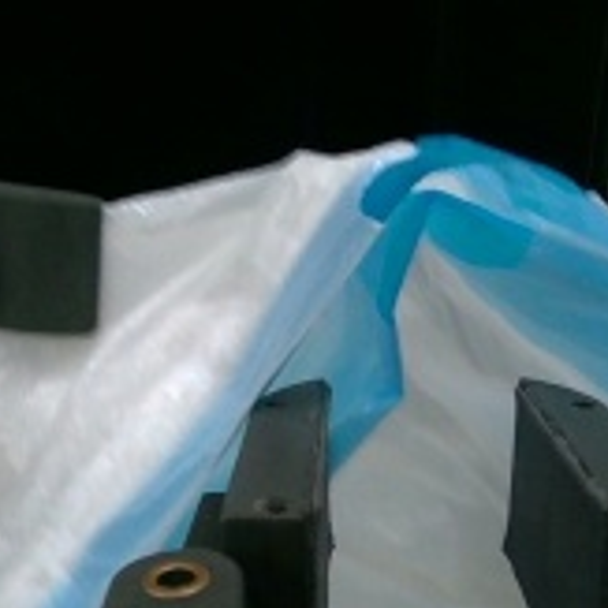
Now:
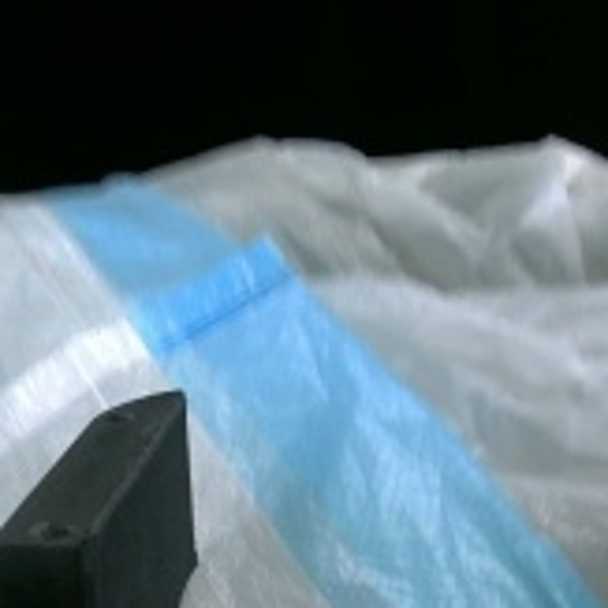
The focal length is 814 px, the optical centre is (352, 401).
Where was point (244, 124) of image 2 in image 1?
hidden
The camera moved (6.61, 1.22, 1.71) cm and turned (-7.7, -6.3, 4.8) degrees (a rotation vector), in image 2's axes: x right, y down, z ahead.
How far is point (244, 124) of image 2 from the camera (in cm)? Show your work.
Match in image 1: hidden, so can't triangulate
Depth: about 142.7 cm
